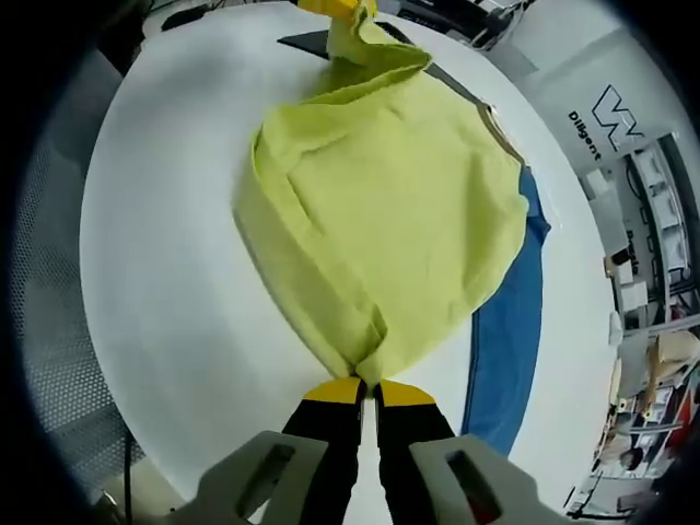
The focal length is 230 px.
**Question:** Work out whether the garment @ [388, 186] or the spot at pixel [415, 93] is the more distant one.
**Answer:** The spot at pixel [415, 93] is the more distant one.

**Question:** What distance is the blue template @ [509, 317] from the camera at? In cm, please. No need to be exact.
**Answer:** Close to 18 cm.

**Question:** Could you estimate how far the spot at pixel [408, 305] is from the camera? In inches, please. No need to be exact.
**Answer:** Maybe 6 in.

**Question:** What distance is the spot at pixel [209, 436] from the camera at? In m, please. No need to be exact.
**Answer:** About 0.08 m.

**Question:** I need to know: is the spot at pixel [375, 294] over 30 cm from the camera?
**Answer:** No

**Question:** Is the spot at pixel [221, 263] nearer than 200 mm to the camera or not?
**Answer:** Yes

